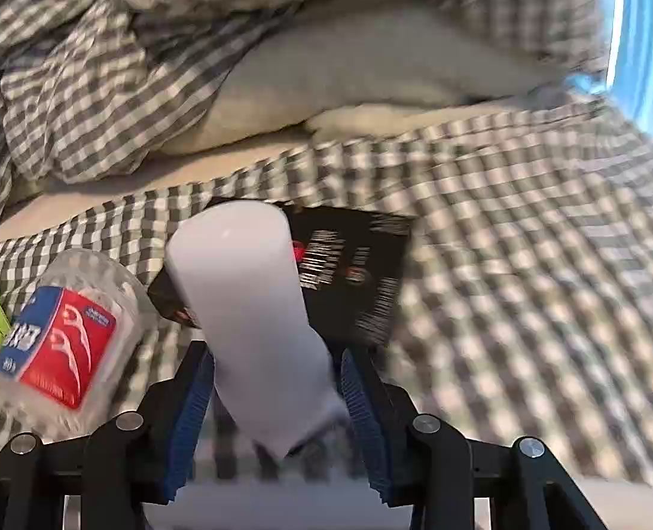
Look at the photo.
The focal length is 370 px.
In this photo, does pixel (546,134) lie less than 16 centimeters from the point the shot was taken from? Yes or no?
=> No.
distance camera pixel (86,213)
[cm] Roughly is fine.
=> About 25 centimeters.
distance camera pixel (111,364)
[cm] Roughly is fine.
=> About 14 centimeters.
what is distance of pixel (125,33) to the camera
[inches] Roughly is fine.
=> About 8 inches.
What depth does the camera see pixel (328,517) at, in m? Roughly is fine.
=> About 0.11 meters.
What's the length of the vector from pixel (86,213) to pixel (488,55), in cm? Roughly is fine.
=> About 33 centimeters.
